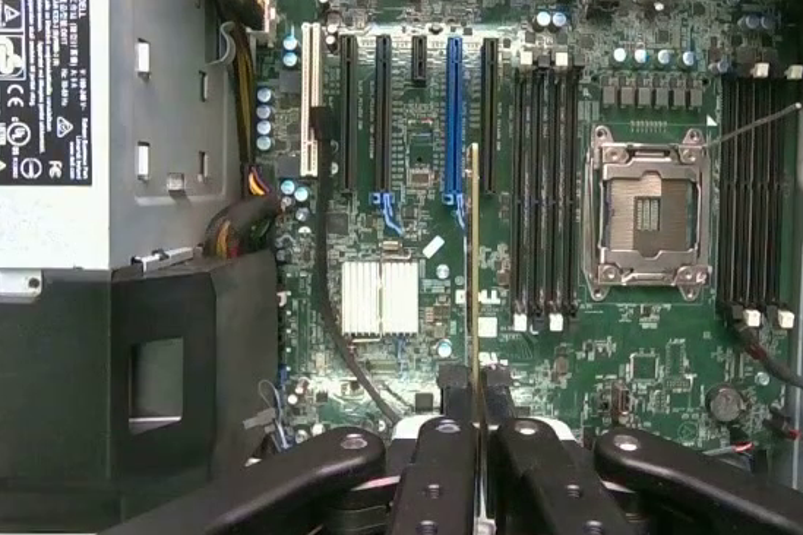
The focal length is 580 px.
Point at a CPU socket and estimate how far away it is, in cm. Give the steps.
Pixel: (645, 225)
Edges: (646, 285), (648, 143)
Apparent span = sqrt((648 - 646)**2 + (285 - 143)**2) = 142 px
Physical span ~ 8.3 cm
Depth = focal length * physical span / apparent span = 580 * 8.3 / 142 = 33.9 cm
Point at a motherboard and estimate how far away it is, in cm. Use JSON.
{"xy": [537, 195], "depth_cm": 33.7}
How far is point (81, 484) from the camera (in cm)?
18.9
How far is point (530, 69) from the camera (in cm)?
32.6
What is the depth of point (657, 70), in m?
0.339
